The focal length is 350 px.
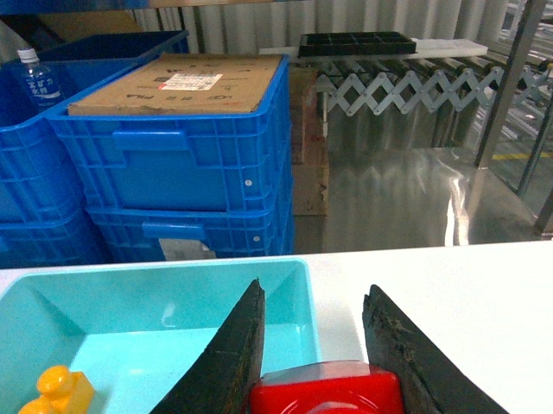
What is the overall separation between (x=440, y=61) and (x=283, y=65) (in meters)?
0.989

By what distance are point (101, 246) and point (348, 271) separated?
0.442 meters

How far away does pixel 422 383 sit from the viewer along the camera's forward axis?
65 millimetres

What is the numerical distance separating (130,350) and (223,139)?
289mm

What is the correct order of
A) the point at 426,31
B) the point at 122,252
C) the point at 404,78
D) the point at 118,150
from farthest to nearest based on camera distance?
the point at 426,31, the point at 404,78, the point at 122,252, the point at 118,150

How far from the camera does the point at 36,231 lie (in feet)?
1.789

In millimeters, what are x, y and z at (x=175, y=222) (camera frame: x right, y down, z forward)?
(-170, 13, 559)

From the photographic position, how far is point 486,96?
4.400 feet

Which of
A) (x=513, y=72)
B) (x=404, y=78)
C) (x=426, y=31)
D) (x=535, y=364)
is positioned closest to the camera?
(x=535, y=364)

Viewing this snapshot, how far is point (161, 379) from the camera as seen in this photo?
37.1 cm

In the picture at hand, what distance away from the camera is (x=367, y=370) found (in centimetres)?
7.9

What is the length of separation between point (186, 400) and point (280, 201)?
60.2 centimetres

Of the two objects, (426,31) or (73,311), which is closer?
(73,311)

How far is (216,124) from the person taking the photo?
1.519ft

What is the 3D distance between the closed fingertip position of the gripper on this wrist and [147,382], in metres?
0.346

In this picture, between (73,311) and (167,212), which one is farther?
(167,212)

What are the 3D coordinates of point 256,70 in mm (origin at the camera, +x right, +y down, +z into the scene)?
(-51, -293, 696)

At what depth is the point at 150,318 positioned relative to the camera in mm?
409

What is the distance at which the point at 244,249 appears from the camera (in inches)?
22.88

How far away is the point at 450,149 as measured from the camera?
1380mm

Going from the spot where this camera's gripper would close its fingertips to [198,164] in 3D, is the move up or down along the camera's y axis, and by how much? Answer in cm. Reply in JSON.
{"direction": "up", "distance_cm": 9.6}

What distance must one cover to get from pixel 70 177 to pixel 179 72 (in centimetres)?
30.1

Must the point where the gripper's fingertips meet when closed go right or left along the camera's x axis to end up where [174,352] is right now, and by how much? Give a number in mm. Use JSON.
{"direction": "left", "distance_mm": 132}

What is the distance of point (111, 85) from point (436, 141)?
193.5 centimetres

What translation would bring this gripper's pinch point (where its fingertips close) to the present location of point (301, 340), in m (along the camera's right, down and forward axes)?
(0.014, 0.119, 0.290)

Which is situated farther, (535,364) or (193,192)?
(193,192)

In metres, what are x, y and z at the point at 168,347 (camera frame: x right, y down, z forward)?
(-0.132, 0.155, 0.404)
